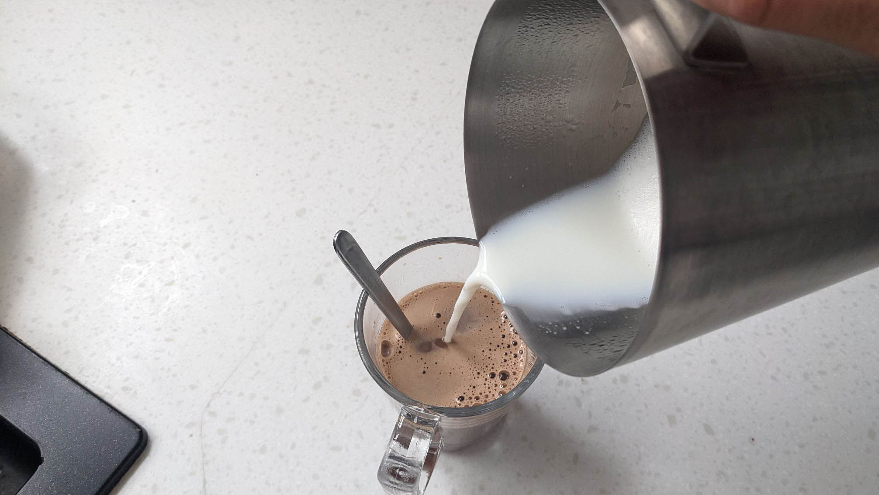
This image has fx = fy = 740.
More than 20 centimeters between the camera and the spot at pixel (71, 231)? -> yes
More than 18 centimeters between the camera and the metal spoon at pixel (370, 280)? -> yes
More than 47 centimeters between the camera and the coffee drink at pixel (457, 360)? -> no
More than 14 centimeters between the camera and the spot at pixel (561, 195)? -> yes
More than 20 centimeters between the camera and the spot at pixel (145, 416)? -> yes
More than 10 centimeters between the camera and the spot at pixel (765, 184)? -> yes
